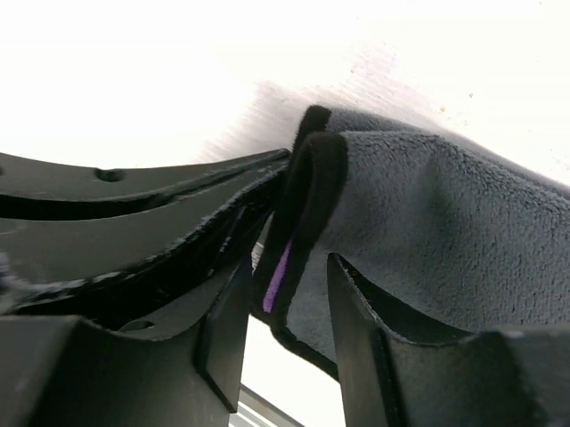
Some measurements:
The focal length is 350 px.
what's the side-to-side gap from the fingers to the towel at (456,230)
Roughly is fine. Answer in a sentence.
Taken left-right from the claw, the towel at (456,230) is located 6 centimetres right.
